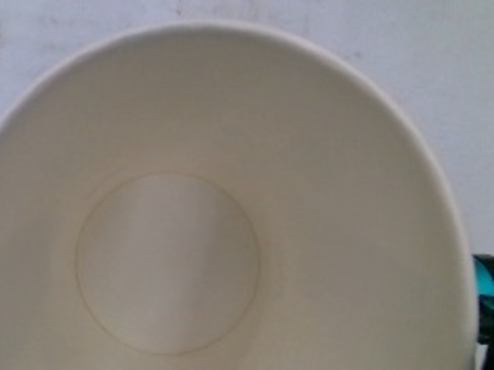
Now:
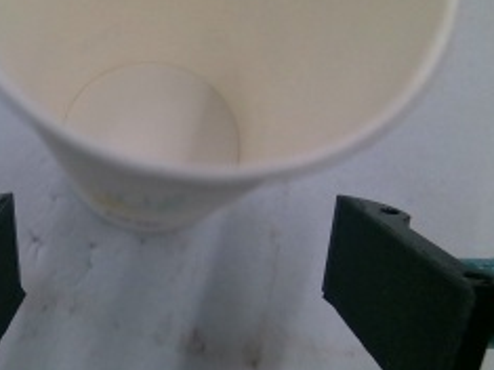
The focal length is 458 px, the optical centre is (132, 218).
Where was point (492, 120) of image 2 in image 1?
[462, 190]
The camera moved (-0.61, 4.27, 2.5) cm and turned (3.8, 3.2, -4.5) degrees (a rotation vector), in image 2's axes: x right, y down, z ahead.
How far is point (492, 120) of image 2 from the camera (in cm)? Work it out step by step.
Same point in image 1: (462, 190)
Lens distortion: small
Corrected for the turn = (462, 190) rotated by (-3.8, -3.2, 4.5) degrees = (425, 245)
Shift in y = 245 - 120 = 125 px
Pixels from centre = 245 - 218 = 27 px
Depth = (focal length * move down - pixels from centre * move ahead) / shift = (458 * 4.27 - 27 * 2.5) / 125 = (1955.66 - 67.5) / 125 = 1888.16 / 125 = 15.1 cm
